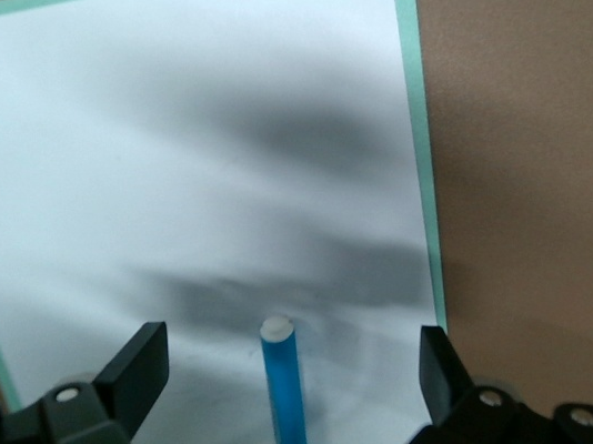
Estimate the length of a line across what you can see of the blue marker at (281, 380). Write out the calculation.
True size ≈ 1.5 cm
Opposite edges: (266, 382), (300, 378)
Size in the image = √((300 − 266)² + (382 − 378)²) = 34 px
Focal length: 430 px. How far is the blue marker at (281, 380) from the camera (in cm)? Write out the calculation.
Distance = focal length × true size ÷ size in the image = 430 × 1.5 ÷ 34 = 19.0 cm
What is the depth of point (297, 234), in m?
0.19
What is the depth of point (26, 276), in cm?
19.6
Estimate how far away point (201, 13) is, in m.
0.17
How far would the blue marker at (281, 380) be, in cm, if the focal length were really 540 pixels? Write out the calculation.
Distance = focal length × true size ÷ size in the image = 540 × 1.5 ÷ 34 = 23.8 cm
